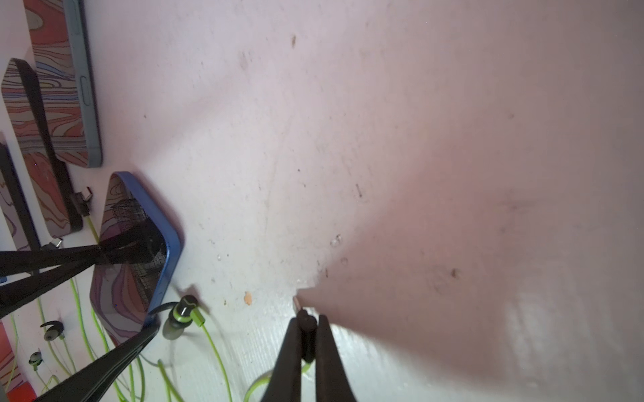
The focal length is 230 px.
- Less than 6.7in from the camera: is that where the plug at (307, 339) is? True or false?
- true
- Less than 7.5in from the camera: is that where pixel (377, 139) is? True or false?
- true
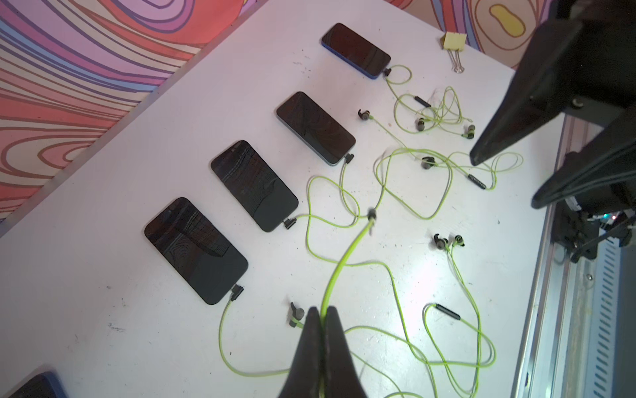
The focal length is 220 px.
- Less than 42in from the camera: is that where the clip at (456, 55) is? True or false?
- true
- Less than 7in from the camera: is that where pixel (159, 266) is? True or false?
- false
